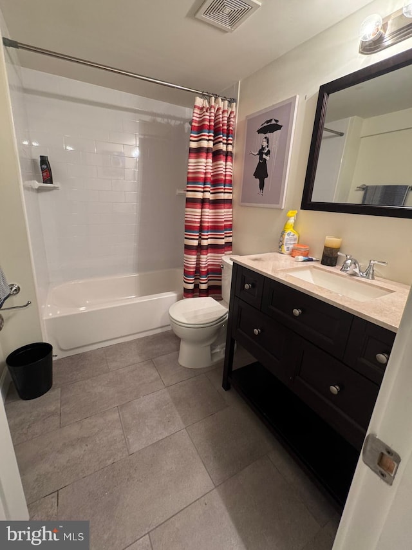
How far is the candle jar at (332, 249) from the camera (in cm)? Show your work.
Edges: (334, 237), (327, 266)
Physical span ≈ 17.6 cm
Span in the image = √((334 - 327)² + (266 - 237)²) = 30 px
Focal length ≈ 240 px
Depth = focal length · physical span / span in the image = 240 · 17.6 / 30 = 140.8 cm
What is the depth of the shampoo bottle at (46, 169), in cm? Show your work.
Edges: (43, 155), (48, 184)
Physical span ≈ 25.1 cm
Span in the image = √((48 - 43)² + (184 - 155)²) = 29 px
Depth = focal length · physical span / span in the image = 240 · 25.1 / 29 = 207.7 cm
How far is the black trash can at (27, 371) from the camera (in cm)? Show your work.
Edges: (30, 343), (30, 400)
Physical span ≈ 35.8 cm
Span in the image = 400 - 343 = 57 px
Depth = focal length · physical span / span in the image = 240 · 35.8 / 57 = 150.7 cm
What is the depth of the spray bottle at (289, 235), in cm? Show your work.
Edges: (296, 210), (285, 254)
Physical span ≈ 31.3 cm
Span in the image = √((296 - 285)² + (254 - 210)²) = 45 px
Depth = focal length · physical span / span in the image = 240 · 31.3 / 45 = 166.9 cm
